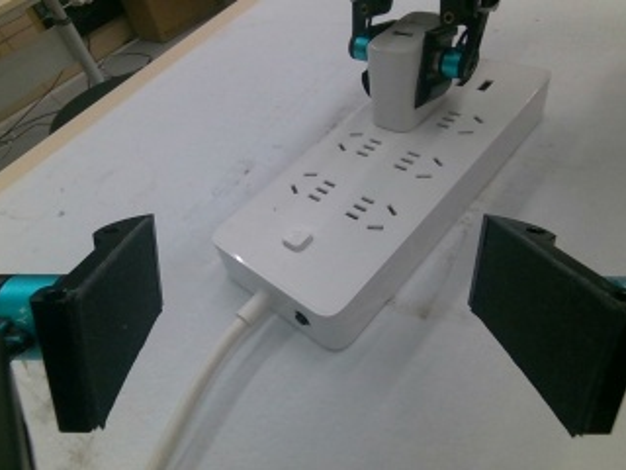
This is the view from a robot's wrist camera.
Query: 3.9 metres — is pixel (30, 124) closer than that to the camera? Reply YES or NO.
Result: YES
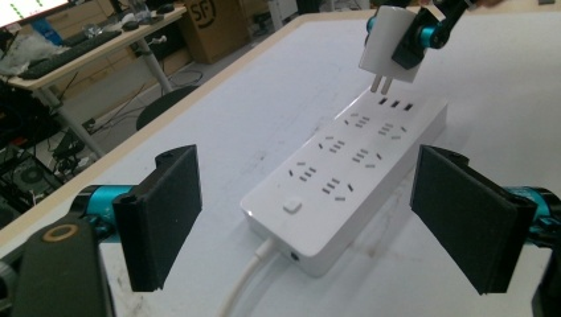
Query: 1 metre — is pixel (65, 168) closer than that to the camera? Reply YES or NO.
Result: NO
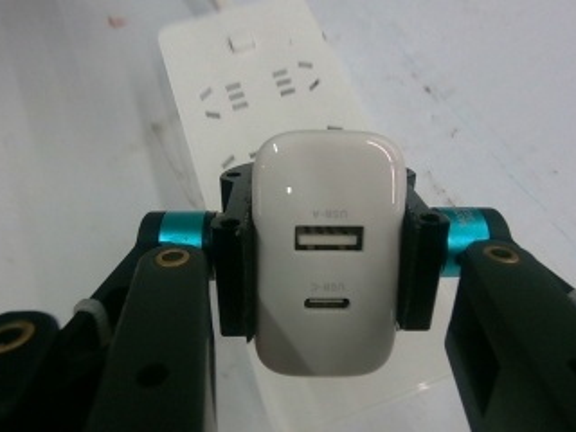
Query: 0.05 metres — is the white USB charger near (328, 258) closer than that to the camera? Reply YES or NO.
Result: NO
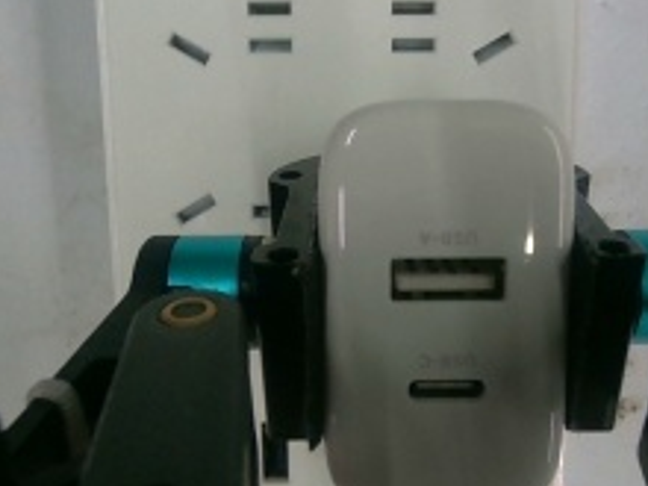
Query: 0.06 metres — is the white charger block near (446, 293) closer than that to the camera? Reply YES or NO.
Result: NO
